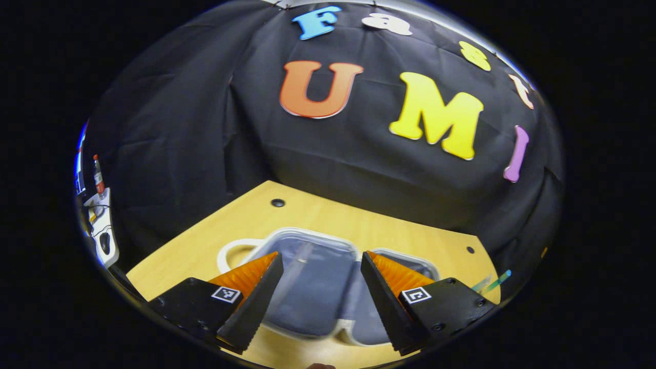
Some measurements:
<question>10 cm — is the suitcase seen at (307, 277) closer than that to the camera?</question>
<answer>No</answer>
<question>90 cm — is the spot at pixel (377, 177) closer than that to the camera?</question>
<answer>Yes</answer>
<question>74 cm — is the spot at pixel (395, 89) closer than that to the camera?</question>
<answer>Yes</answer>
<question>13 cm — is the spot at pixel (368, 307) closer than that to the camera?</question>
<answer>No</answer>
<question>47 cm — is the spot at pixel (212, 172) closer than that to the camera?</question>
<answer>No</answer>
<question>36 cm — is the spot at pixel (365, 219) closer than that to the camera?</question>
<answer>No</answer>
